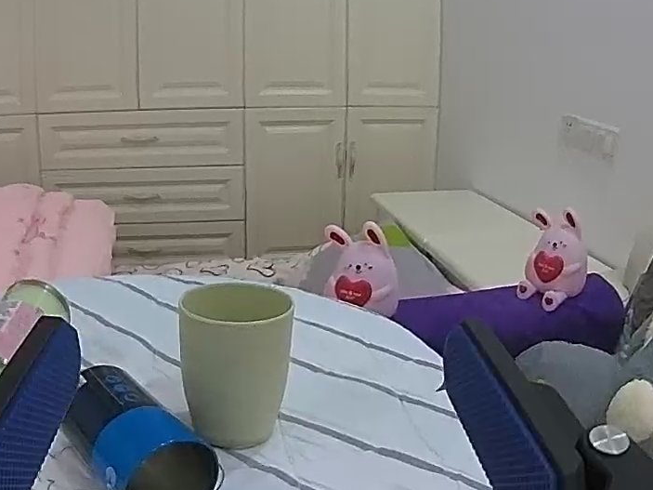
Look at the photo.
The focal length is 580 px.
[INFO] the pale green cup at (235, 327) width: 3 in.
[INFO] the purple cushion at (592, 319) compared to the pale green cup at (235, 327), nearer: The pale green cup.
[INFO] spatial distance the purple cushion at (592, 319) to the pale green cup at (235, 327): 30 in.
